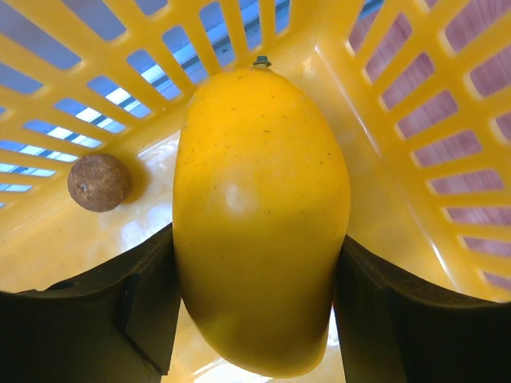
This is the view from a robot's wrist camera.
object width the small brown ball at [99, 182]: 27 millimeters
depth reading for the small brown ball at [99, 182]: 138 millimeters
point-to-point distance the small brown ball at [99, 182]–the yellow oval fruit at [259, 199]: 85 millimeters
